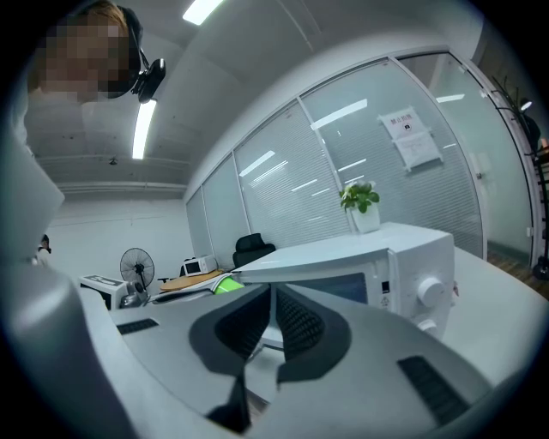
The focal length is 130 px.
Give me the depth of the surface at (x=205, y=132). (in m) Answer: 2.14 m.
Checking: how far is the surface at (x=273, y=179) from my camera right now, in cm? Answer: 130 cm.
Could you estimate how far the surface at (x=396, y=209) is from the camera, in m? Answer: 0.73 m.
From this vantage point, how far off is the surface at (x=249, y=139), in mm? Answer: 1484 mm.
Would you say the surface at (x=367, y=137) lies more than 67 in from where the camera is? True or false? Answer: False.
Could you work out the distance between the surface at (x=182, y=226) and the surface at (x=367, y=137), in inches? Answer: 143 in.
